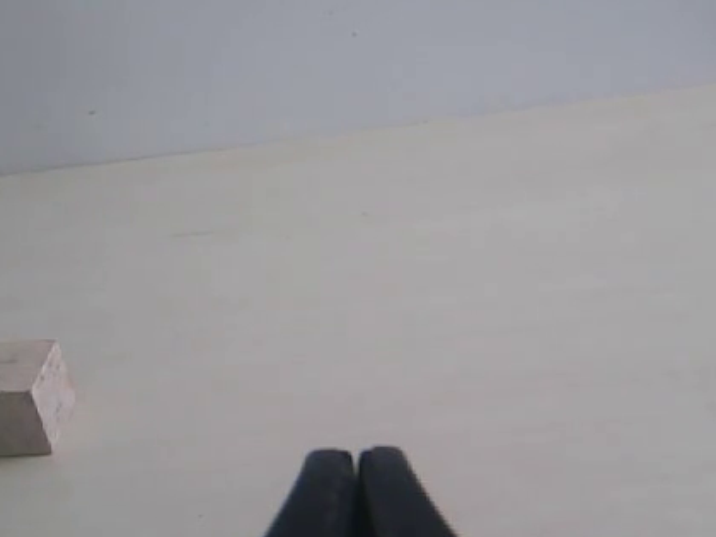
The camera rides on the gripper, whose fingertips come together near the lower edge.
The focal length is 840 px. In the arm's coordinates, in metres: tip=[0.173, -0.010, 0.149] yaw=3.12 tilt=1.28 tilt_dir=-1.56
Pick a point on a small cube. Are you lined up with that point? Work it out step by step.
Small cube: at (12, 396)
Going straight down, the gripper lands: below the image
Offset right in the image ≈ -0.158 m
Offset up in the image ≈ 0.192 m
Image right, in the arm's axes = (cos(yaw), sin(yaw)) = (cos(3.12), sin(3.12)) = (-1.000, 0.022)
Image up, in the arm's axes = (-sin(yaw), cos(yaw)) = (-0.022, -1.000)
Move = offset right × image right + offset up × image up = -0.158 × (-1.000, 0.022) + 0.192 × (-0.022, -1.000) = (0.154, -0.195) m
Goal = tip + move = (0.173, -0.010) + (0.154, -0.195) = (0.327, -0.205) m
Length of the move = √(0.154² + (-0.195)²) = 0.248 m
Lined up (within 0.02 m)? 0.248 ≥ 0.02, so no
